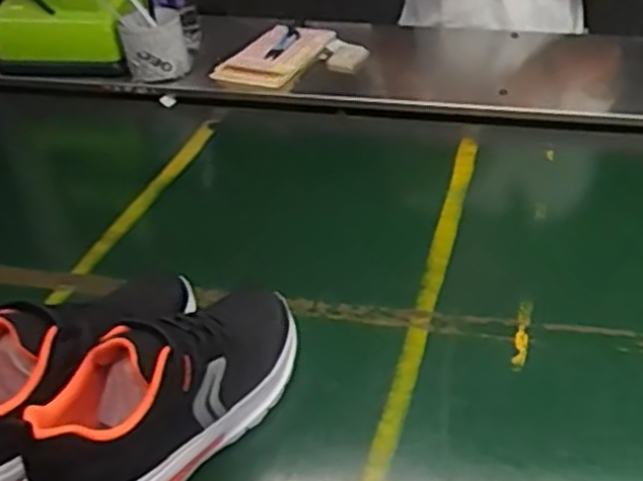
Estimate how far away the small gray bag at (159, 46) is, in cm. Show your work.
Edge pixels: (121, 46), (187, 46)
True span: about 8.6 cm
Span in the image = 187 - 121 = 66 px
Focal length: about 770 px
Depth = focal length * true span / span in the image = 770 * 8.6 / 66 = 100.3 cm
